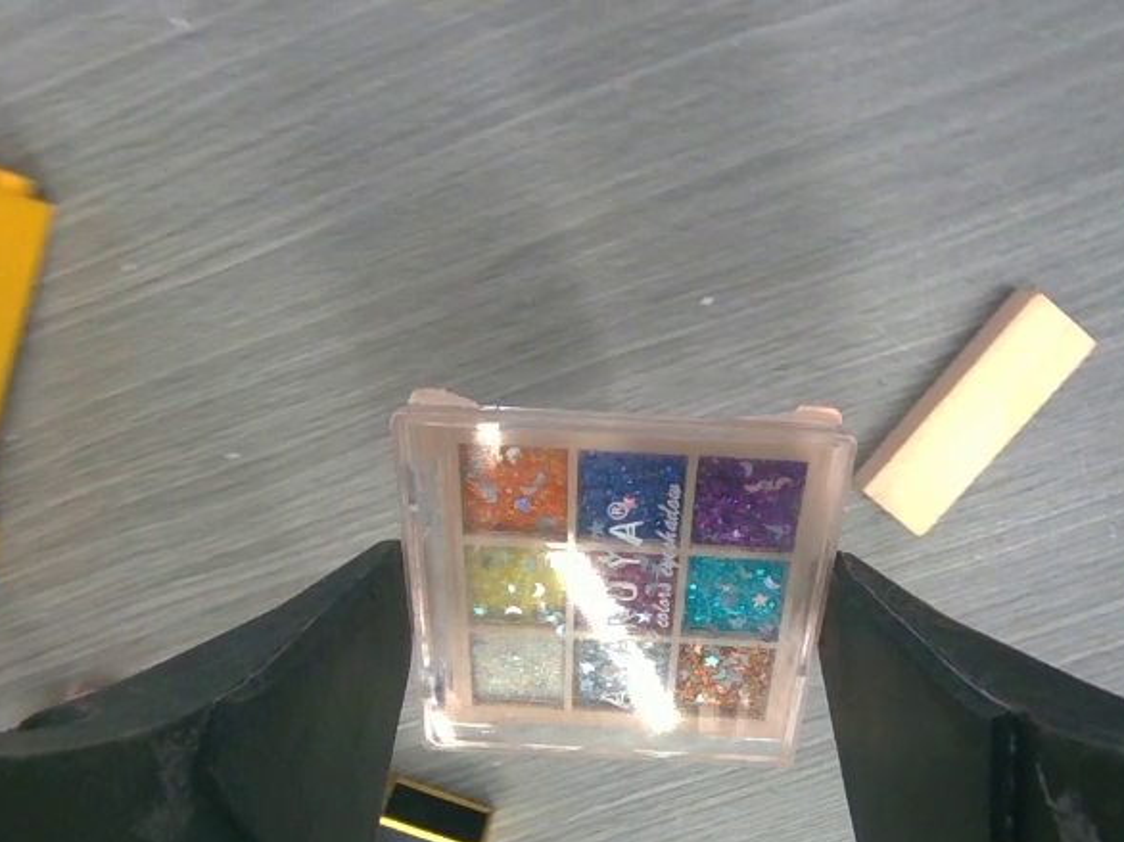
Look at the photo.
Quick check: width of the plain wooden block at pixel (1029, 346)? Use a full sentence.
Edge to edge, the plain wooden block at pixel (1029, 346) spans 2.7 centimetres.

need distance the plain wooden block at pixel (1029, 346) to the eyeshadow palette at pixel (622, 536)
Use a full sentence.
As the crow flies, the plain wooden block at pixel (1029, 346) to the eyeshadow palette at pixel (622, 536) is 15.6 centimetres.

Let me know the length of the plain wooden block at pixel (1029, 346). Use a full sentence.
The span of the plain wooden block at pixel (1029, 346) along its longest direction is 7.4 centimetres.

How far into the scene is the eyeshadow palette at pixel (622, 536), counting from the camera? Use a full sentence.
From the viewpoint of this photo, the eyeshadow palette at pixel (622, 536) is 14.0 centimetres away.

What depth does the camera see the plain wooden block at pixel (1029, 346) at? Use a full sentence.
The depth of the plain wooden block at pixel (1029, 346) is 23.5 centimetres.

